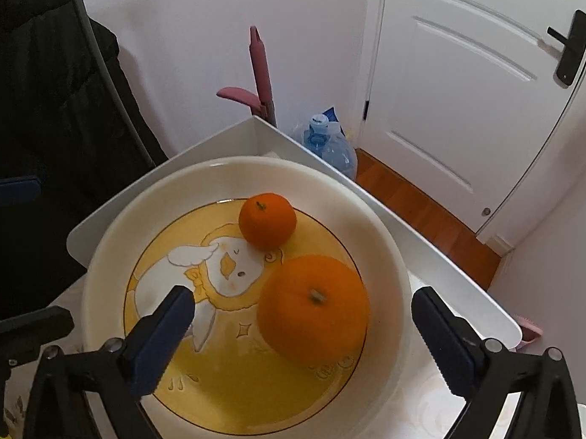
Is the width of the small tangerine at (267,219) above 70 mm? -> no
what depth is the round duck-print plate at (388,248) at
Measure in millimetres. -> It's 137 mm away.
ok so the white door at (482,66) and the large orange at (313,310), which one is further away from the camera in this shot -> Farther: the white door
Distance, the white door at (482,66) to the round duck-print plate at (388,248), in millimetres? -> 886 mm
